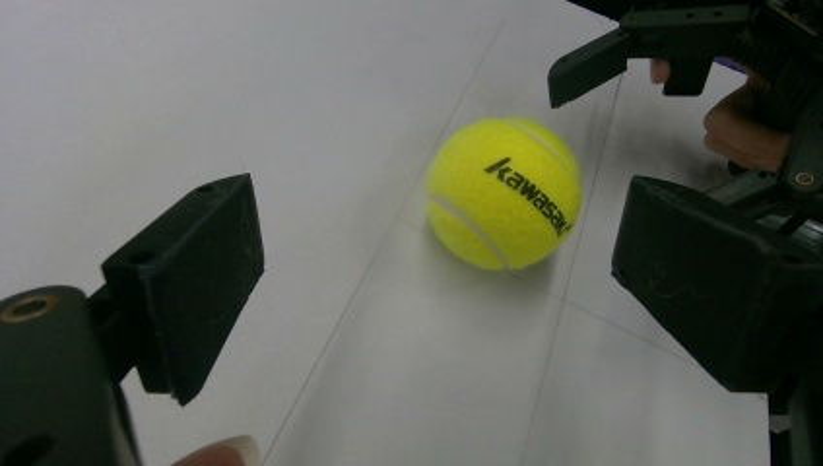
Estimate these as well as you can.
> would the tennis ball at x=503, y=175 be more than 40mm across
yes
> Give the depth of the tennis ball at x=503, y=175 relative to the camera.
approx. 6in
